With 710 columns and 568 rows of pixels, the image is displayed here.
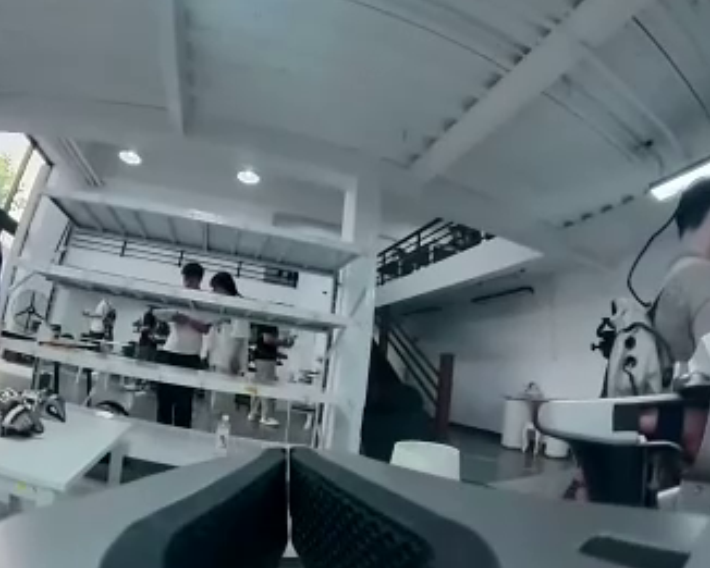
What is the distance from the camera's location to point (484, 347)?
18.774ft

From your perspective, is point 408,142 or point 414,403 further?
point 408,142

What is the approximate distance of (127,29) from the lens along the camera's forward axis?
1.366 meters

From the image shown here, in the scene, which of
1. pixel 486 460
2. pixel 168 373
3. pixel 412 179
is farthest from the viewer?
pixel 486 460

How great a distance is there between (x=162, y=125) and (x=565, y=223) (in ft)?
13.340

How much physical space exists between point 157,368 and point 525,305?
17.428 ft

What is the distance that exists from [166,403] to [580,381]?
16.824ft

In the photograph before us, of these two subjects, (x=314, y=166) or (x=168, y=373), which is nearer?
(x=168, y=373)

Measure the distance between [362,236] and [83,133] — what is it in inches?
91.44

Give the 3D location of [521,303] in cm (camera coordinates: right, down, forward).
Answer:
(271.5, 30.5, 526.1)

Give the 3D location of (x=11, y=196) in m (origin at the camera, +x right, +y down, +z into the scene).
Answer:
(-6.602, -1.826, 4.222)

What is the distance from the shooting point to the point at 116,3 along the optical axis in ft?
3.889

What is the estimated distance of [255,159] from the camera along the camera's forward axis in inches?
92.88

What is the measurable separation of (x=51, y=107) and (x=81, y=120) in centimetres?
33.9

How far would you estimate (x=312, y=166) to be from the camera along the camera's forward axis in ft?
7.994

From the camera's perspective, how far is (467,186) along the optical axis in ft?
9.979

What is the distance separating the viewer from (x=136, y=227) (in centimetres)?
175.7

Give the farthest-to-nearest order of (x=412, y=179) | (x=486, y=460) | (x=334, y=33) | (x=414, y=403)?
1. (x=486, y=460)
2. (x=412, y=179)
3. (x=414, y=403)
4. (x=334, y=33)

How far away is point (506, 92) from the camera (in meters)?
1.816

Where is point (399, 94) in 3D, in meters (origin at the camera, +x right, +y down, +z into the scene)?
(0.328, -1.240, 2.037)

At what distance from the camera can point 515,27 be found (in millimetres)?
1477

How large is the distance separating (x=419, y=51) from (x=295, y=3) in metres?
0.736
